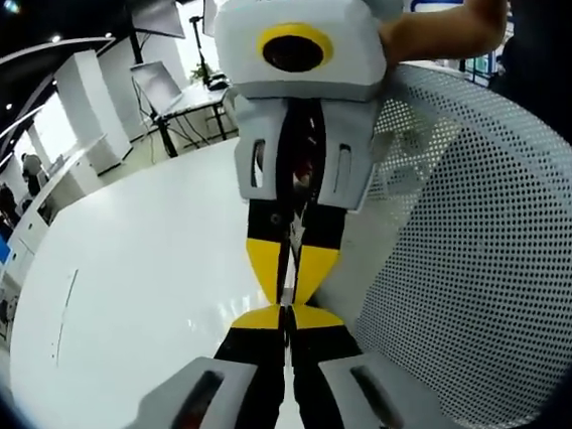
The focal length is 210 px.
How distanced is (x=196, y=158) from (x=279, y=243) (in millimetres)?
611

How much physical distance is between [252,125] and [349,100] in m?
0.055

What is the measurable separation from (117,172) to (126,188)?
3.362 meters

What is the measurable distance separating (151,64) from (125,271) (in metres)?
0.847

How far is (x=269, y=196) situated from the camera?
4.57 inches

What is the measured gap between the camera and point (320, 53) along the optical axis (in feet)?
0.186

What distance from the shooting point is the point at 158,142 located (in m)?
3.345

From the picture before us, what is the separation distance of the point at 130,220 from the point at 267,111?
0.541m

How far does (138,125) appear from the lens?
11.914 ft

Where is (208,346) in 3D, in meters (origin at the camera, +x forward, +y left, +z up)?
(0.230, 0.101, -0.177)

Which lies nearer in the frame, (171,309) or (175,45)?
(171,309)

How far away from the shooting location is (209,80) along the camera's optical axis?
130.2 cm

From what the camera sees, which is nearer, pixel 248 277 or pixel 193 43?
pixel 248 277

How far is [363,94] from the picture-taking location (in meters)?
0.083

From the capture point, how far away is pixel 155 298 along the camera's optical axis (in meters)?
0.291

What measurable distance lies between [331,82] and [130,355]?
1.350 ft

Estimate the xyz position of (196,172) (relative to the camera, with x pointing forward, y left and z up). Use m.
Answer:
(0.554, 0.250, 0.116)

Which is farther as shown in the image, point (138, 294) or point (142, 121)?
point (142, 121)

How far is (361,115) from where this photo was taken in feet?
0.319

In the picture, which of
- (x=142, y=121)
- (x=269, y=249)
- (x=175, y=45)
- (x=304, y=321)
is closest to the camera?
(x=304, y=321)

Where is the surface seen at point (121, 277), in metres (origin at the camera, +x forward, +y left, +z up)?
(0.328, 0.336, -0.134)

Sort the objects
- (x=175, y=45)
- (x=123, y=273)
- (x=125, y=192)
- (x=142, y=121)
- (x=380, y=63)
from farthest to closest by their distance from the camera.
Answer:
(x=142, y=121) > (x=175, y=45) > (x=125, y=192) > (x=123, y=273) > (x=380, y=63)

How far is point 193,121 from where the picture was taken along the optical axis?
2456mm
